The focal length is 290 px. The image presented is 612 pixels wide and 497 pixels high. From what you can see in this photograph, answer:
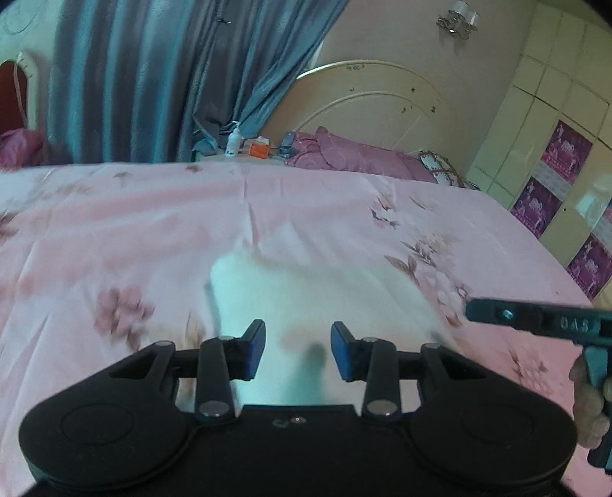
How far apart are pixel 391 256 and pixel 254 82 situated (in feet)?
4.276

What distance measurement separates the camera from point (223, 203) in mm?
340

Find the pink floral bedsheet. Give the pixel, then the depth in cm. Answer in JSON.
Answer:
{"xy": [114, 229], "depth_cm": 25.1}

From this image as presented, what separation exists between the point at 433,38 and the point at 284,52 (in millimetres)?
1099

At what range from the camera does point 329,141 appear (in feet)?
5.078

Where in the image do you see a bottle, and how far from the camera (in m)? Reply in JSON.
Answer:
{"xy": [233, 139], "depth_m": 1.291}

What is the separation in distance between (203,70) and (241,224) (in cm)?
119.3

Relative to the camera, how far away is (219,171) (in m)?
0.394

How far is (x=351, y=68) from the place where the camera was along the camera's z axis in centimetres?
134.2

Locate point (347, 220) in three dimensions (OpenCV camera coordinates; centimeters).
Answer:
(7.2, -5.8, 40.7)

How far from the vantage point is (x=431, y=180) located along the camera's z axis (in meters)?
1.824

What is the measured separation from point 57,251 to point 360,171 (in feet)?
4.796

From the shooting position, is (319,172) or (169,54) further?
(169,54)

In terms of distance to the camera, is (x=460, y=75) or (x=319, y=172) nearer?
(x=319, y=172)

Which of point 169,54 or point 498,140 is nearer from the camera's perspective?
point 169,54

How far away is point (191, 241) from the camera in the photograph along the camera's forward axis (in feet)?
0.916

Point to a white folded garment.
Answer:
(306, 294)

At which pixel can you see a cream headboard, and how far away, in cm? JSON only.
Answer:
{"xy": [367, 99], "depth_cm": 152.1}

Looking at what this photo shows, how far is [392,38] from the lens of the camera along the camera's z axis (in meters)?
1.265

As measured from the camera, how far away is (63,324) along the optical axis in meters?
0.162

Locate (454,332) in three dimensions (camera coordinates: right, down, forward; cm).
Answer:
(19.2, 8.8, 30.6)
